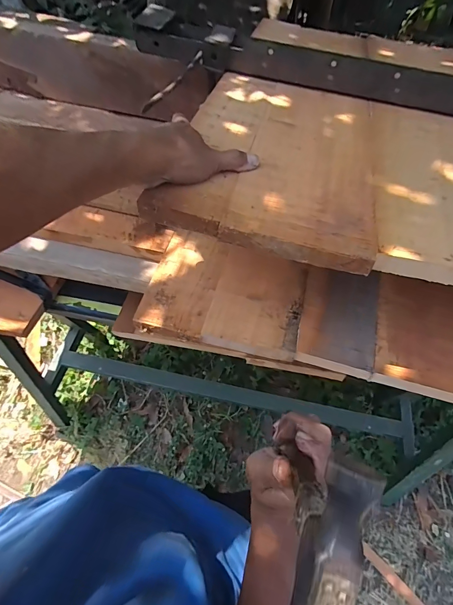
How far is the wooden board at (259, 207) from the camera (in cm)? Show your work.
Endpoints: (138, 199), (377, 249)
True span: about 30.3 cm
Apparent span = sqrt((377 - 138)^2 + (249 - 199)^2) = 244 px
Focal length: about 340 px
Distance from the camera = focal length * true span / apparent span = 340 * 30.3 / 244 = 42.2 cm
